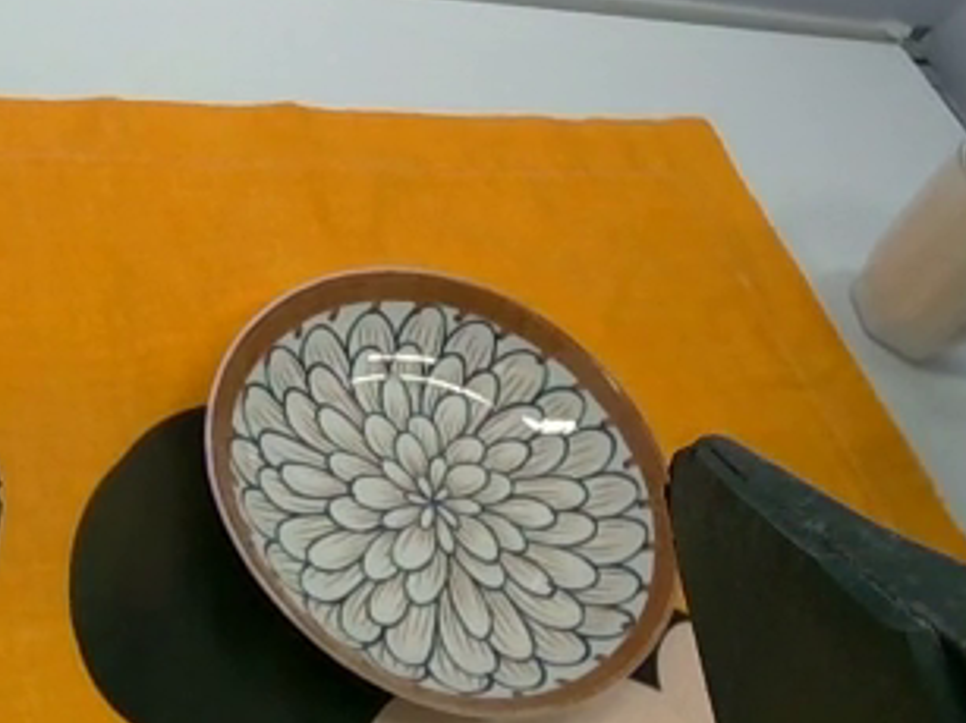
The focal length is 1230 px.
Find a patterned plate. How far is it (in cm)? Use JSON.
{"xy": [438, 482], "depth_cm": 52.1}
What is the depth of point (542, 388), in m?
0.559
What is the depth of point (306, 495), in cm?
49.5
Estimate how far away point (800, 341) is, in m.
0.675
